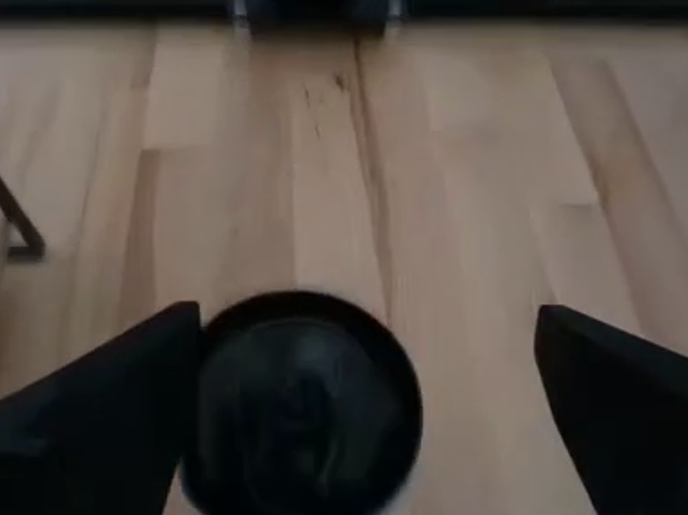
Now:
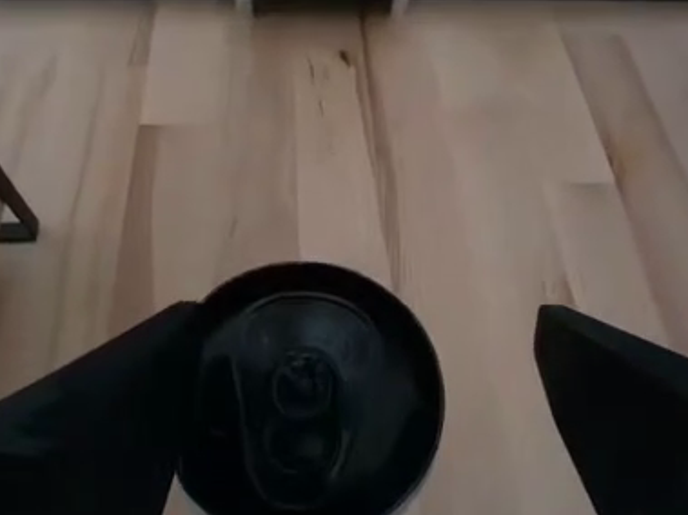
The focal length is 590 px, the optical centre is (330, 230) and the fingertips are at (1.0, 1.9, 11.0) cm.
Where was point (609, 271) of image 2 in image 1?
[593, 288]
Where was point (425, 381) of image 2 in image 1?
[407, 401]
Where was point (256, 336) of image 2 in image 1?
[253, 357]
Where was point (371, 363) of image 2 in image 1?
[358, 381]
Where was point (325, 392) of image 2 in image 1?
[315, 409]
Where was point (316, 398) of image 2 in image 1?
[307, 413]
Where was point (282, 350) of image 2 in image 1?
[276, 372]
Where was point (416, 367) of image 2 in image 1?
[399, 387]
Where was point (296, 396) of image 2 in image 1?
[289, 412]
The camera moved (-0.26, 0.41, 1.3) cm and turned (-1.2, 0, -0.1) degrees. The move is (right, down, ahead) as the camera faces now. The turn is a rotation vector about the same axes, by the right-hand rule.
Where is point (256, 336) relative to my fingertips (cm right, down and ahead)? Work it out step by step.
Same point in image 1: (253, 357)
Lens distortion: small
Corrected for the turn = (253, 357) rotated by (1.2, 0, 0.1) degrees = (253, 344)
Disparity in y = 344 − 336 = 8 px, too small to triangulate
Depth ≈ 11.6 cm
Right of the camera = (x − centre x) × depth ÷ focal length = (256 − 330) × 11.6 ÷ 590 = -1.5 cm
Down from the camera = (y − centre y) × depth ÷ focal length = (336 − 230) × 11.6 ÷ 590 = 2.1 cm
Offset = (right, down, depth) − fingertips = (-1.5, 2.1, 11.6) − (1.0, 1.9, 11.0) = (-2.5, 0.2, 0.6) cm
Between the fingers? maybe
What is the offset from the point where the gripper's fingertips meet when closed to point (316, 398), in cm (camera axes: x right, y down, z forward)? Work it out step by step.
Same point in image 1: (307, 413)
Lens distortion: small
Corrected for the turn = (307, 413) rotated by (1.2, 0, 0.1) degrees = (307, 399)
Disparity in x = 307 − 316 = -9 px, too small to triangulate
Depth ≈ 11.1 cm
Right of the camera = (x − centre x) × depth ÷ focal length = (316 − 330) × 11.1 ÷ 590 = -0.3 cm
Down from the camera = (y − centre y) × depth ÷ focal length = (398 − 230) × 11.1 ÷ 590 = 3.2 cm
Offset = (right, down, depth) − fingertips = (-0.3, 3.2, 11.1) − (1.0, 1.9, 11.0) = (-1.3, 1.3, 0.1) cm
Between the fingers? maybe
